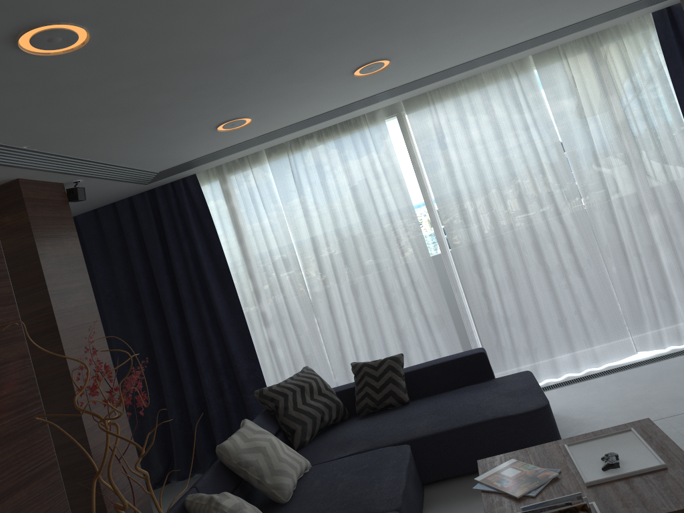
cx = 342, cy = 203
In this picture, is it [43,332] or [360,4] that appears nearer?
[360,4]

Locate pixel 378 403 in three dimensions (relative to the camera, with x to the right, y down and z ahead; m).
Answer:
(0.26, 1.41, 4.17)

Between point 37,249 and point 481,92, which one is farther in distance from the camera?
point 481,92

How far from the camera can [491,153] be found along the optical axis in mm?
4899

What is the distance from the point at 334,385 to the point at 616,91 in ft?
11.0

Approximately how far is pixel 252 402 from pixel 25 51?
3.73 meters

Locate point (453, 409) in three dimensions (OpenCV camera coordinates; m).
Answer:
(0.70, 1.30, 3.73)

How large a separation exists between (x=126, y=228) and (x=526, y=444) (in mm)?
3786

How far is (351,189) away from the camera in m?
5.09

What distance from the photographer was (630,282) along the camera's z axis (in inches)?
182

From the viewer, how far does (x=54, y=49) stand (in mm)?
2285

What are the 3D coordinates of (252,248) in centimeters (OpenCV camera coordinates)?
(-81, 40, 530)

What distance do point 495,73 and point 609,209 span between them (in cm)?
142

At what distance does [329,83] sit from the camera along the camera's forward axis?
3858 millimetres

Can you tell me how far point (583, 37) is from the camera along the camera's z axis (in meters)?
4.77

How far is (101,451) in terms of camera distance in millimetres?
3716

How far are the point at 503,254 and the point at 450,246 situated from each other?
432 mm

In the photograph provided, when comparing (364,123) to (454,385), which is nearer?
(454,385)

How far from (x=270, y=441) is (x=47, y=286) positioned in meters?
1.72

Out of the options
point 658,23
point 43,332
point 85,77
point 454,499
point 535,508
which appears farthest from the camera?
point 658,23

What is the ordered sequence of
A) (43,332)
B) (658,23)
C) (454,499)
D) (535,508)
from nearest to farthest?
(535,508) → (454,499) → (43,332) → (658,23)

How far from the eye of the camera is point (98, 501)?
360 centimetres

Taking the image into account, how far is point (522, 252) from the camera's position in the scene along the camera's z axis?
480 cm
